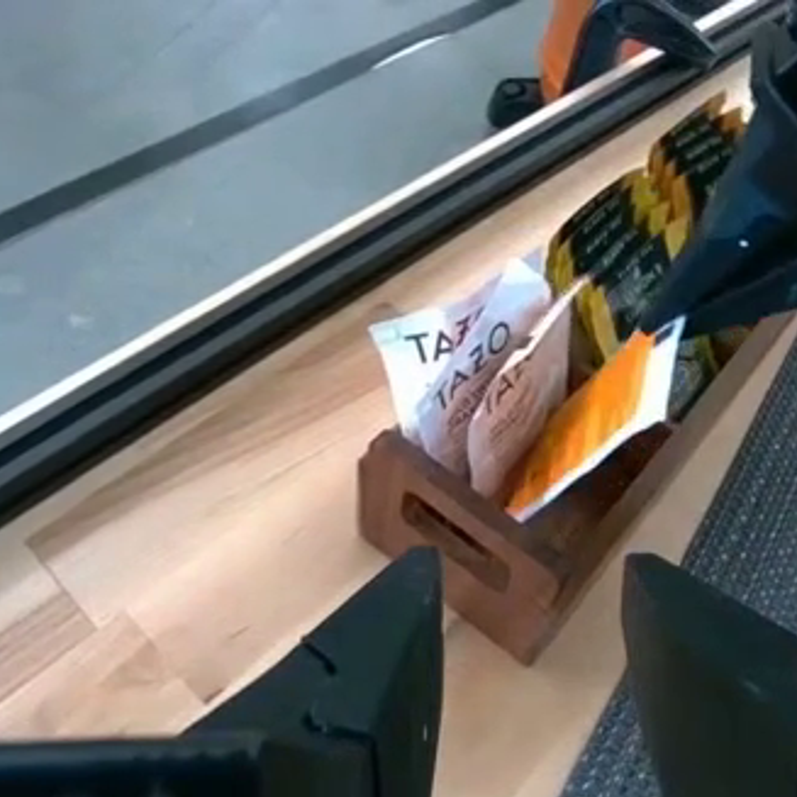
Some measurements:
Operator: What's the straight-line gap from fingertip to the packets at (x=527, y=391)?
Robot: About 139 millimeters.
